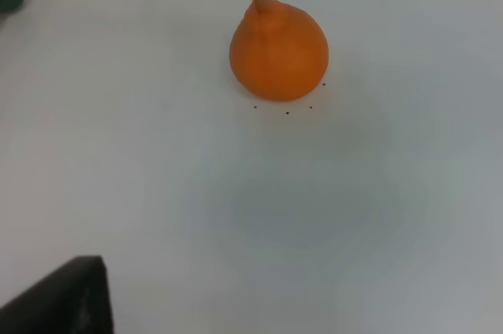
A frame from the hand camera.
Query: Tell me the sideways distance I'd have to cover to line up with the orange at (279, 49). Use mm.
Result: 24 mm left.
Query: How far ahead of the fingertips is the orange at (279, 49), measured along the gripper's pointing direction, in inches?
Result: Around 13.7 in.
